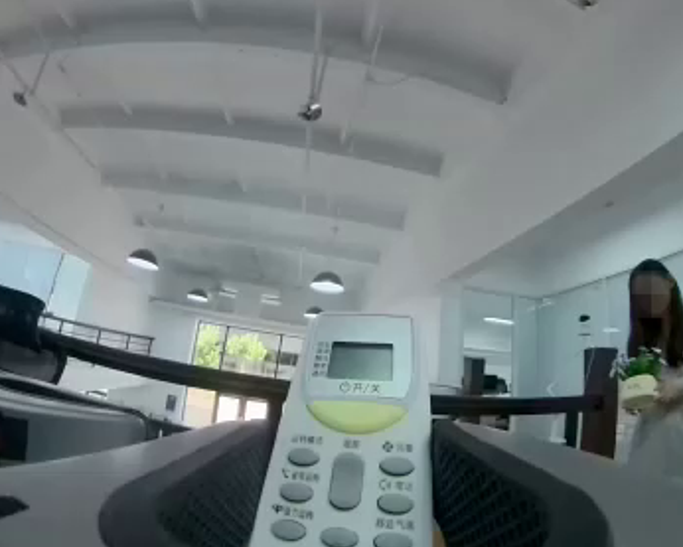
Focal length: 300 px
the surface at (x=156, y=95) camera distance (meters): 3.0
depth to the surface at (x=593, y=425) (meters): 1.1
nearest to cam (the remote control seen at (x=342, y=470)|the surface at (x=137, y=397)): remote control seen at (x=342, y=470)
the surface at (x=328, y=538) vs the surface at (x=474, y=368) nearer: surface at (x=328, y=538)
range the remote control seen at (x=342, y=470) to the surface at (x=474, y=368) (meters): 2.8
more remote of the surface at (x=389, y=218) and the surface at (x=283, y=384): surface at (x=389, y=218)
